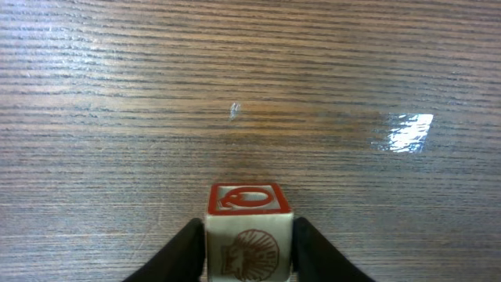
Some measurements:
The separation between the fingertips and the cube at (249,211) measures 14 millimetres.
